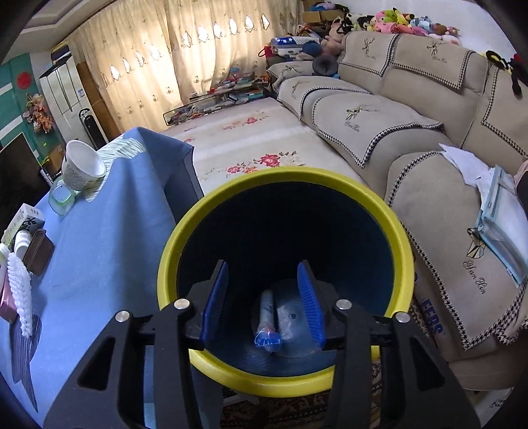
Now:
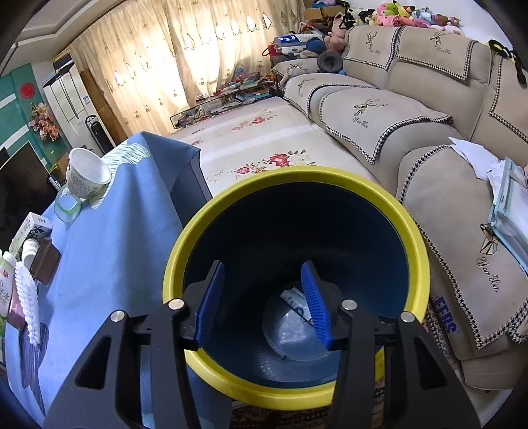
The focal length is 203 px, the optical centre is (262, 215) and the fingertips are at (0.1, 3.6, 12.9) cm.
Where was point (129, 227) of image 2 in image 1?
[125, 221]
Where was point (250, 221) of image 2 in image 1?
[241, 219]
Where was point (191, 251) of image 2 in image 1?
[185, 246]
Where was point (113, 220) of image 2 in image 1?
[108, 213]
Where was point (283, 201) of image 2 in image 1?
[274, 200]
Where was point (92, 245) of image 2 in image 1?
[87, 238]
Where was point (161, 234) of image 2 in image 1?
[156, 228]
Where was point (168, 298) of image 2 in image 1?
[163, 292]
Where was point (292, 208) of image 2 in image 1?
[283, 206]
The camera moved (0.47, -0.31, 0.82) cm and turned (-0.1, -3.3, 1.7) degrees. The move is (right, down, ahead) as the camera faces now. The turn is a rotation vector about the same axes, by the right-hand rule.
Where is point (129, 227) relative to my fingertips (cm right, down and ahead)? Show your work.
Same point in image 1: (125, 221)
Lens distortion: too large to triangulate
Estimated depth ~ 18.5 cm
Right of the camera ~ -14.3 cm
Down from the camera ~ 1.3 cm
Offset = (right, down, depth) - fingertips = (-14.3, 1.3, 18.5) - (0.1, 3.6, 12.9) = (-14.4, -2.3, 5.6) cm
Would the fingertips close on that exact spot? no
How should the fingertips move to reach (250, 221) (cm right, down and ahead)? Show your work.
Same point in image 1: (241, 219)
Lens distortion: small
With the camera's turn undone = (241, 219) rotated by (0.1, 3.3, -1.7) degrees = (253, 219)
Parallax in x = 253 - 250 = 3 px, too small to triangulate
Estimated depth ~ 25.0 cm
Right of the camera = (x - centre x) * depth / focal length = (250 - 262) * 25.0 / 203 = -1.5 cm
Down from the camera = (y - centre y) * depth / focal length = (221 - 215) * 25.0 / 203 = 0.7 cm
Offset = (right, down, depth) - fingertips = (-1.5, 0.7, 25.0) - (0.1, 3.6, 12.9) = (-1.6, -2.9, 12.1) cm
Would the fingertips close on that exact spot? no
